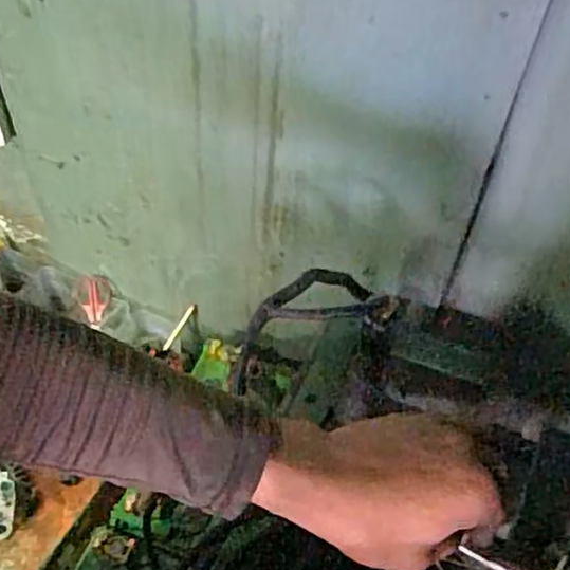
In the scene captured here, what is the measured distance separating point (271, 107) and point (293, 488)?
1.616 feet

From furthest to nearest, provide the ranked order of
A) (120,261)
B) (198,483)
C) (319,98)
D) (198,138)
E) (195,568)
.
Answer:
(120,261)
(198,138)
(319,98)
(195,568)
(198,483)

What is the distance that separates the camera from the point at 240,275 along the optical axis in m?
0.961

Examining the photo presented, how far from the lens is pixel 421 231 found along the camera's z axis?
79.3cm

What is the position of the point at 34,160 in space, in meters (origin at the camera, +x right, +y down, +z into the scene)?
(-0.350, -0.167, 1.003)

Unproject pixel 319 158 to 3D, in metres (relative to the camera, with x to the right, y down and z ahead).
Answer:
(0.032, -0.126, 0.778)

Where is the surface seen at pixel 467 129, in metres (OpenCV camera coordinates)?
(0.162, -0.135, 0.696)

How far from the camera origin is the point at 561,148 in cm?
67.5

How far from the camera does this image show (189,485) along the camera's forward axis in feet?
1.179

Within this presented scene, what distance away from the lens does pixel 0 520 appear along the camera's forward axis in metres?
0.874

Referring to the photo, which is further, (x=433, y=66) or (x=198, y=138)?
(x=198, y=138)

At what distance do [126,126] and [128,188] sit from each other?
92mm

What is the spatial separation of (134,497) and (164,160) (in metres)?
0.404

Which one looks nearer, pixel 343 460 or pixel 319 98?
pixel 343 460

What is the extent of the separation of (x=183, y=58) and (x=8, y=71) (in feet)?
0.859

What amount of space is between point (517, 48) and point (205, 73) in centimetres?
30.2

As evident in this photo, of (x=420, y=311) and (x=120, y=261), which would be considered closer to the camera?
(x=420, y=311)

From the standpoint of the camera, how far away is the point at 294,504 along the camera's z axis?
0.360 metres

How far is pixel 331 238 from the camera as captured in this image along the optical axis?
845mm

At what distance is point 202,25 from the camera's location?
732mm

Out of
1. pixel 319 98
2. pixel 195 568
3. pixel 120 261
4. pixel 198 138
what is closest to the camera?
pixel 195 568

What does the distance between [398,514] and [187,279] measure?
27.44 inches

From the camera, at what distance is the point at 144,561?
0.785 metres
